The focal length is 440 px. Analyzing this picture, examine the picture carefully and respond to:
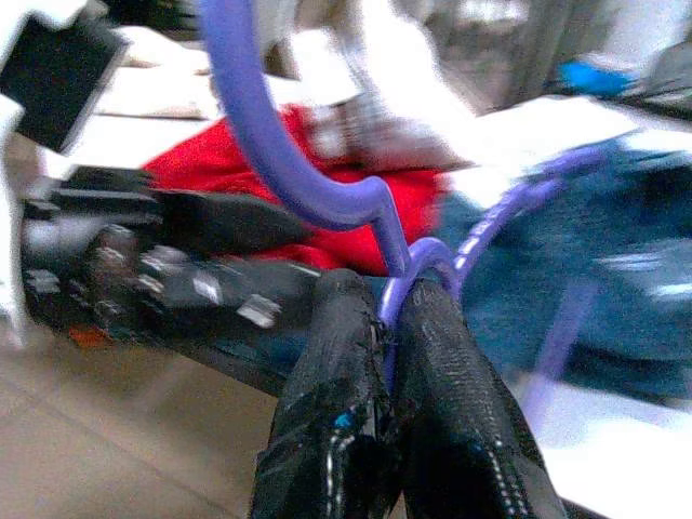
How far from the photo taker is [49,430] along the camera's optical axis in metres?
0.882

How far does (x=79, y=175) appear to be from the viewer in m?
0.149

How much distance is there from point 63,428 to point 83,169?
954 mm

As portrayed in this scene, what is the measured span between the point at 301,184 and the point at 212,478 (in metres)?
0.946

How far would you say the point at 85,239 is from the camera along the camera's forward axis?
0.449ft

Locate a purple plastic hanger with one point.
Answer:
[261, 130]

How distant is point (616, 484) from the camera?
0.565 feet

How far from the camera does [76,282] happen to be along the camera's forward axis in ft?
0.446

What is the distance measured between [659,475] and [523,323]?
7.9cm

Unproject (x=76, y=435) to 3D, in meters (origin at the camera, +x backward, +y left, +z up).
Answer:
(-0.881, 0.541, -0.357)

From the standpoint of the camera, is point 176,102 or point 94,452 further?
point 94,452

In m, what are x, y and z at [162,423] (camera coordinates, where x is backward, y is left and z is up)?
(-0.919, 0.383, -0.348)

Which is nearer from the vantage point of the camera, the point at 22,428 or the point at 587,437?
the point at 587,437

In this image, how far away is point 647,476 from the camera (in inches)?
6.98

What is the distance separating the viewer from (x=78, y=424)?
0.897 metres

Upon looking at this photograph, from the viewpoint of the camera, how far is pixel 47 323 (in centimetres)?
13.8

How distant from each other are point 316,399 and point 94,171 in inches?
5.40

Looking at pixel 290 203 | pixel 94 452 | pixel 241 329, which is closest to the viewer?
pixel 290 203
